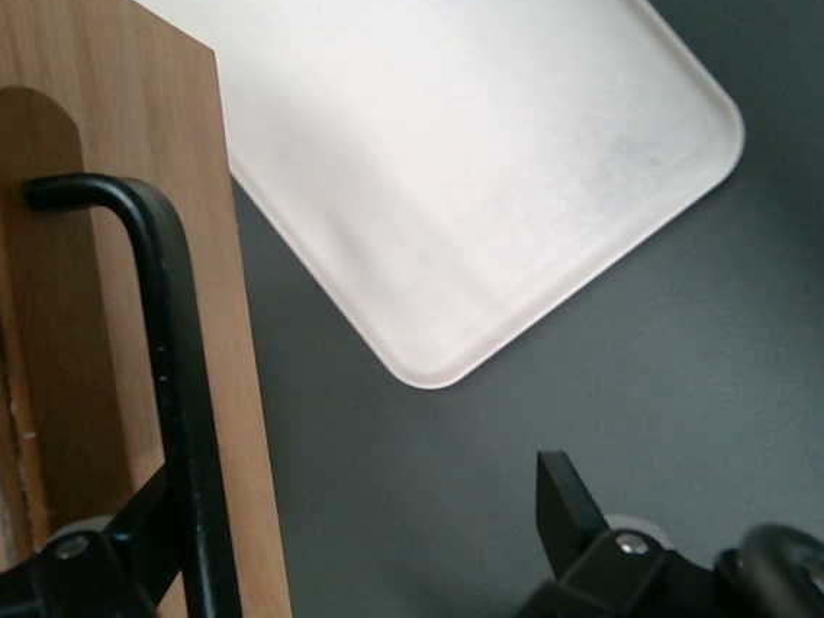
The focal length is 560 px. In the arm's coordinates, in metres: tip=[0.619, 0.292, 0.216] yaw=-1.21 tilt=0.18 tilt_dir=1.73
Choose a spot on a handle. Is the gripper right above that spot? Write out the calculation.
Handle: at (179, 359)
Going straight down, the gripper lands at: (449, 316)
Offset right in the picture ≈ -0.030 m
Offset up in the picture ≈ 0.038 m (measured parallel to the ground, though from here the point appears below the landing spot)
Picture right, in the arm's axes = (cos(yaw), sin(yaw)) = (cos(-1.21), sin(-1.21)) = (0.353, -0.936)
Picture up, in the arm's axes = (-sin(yaw), cos(yaw)) = (0.936, 0.353)
Move = offset right · picture right + offset up · picture up = -0.030 · (0.353, -0.936) + 0.038 · (0.936, 0.353) = (0.025, 0.041) m
New position = tip + move = (0.619, 0.292) + (0.025, 0.041) = (0.644, 0.333) m
Distance to move = √(0.025² + 0.041²) = 0.048 m
Lined up (within 0.02 m)? 0.048 ≥ 0.02, so no
